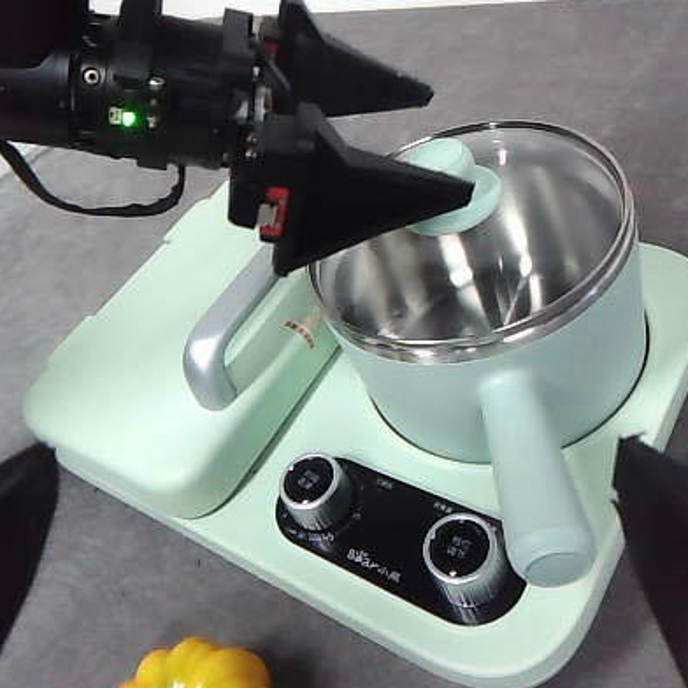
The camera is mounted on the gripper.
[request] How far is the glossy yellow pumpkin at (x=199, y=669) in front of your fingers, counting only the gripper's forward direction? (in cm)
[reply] 17.2 centimetres
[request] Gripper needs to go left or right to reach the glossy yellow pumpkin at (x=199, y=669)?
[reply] Left
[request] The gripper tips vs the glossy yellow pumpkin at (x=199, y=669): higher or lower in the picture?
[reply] Higher
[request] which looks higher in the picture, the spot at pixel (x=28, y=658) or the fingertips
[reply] The fingertips
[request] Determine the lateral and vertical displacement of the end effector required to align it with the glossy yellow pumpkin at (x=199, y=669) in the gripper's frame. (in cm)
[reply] 6.3 centimetres left, then 22.9 centimetres down
